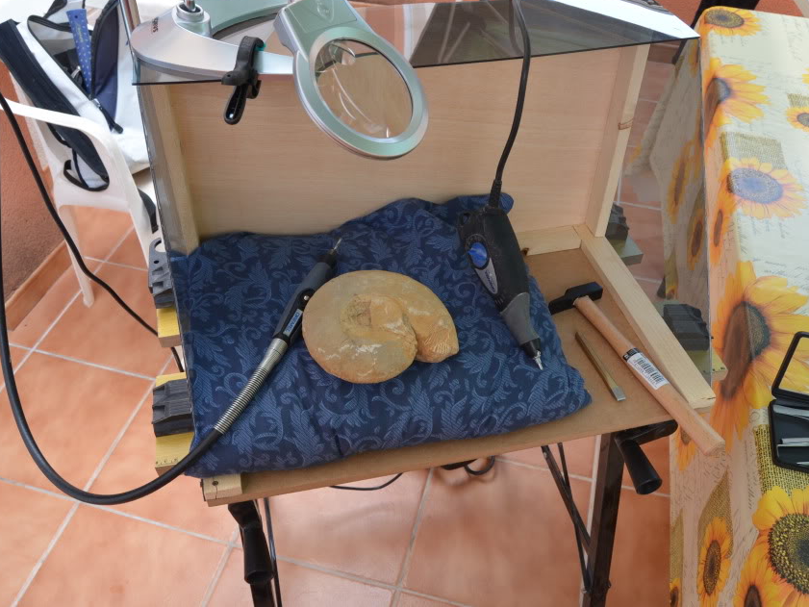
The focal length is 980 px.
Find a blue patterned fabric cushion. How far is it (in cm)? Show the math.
Pixel: (331, 404)
Opposite edges: (184, 339), (576, 371)
Apparent size = √((576 − 184)² + (371 − 339)²) = 393 px
Physical size ≈ 44.4 cm
Depth = focal length × physical size / apparent size = 980 × 44.4 / 393 = 110.7 cm
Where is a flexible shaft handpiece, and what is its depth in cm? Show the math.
Pixel: (281, 337)
Opposite edges: (222, 434), (338, 240)
Apparent size = √((338 − 222)² + (434 − 240)²) = 226 px
Physical size ≈ 25.5 cm
Depth = focal length × physical size / apparent size = 980 × 25.5 / 226 = 110.6 cm
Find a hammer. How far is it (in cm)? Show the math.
Pixel: (640, 366)
Opposite edges: (568, 289), (717, 448)
Apparent size = √((717 − 568)² + (448 − 289)²) = 218 px
Physical size ≈ 25.6 cm
Depth = focal length × physical size / apparent size = 980 × 25.6 / 218 = 115.1 cm
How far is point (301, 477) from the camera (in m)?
1.071
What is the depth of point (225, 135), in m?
1.180
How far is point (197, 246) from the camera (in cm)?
124.3
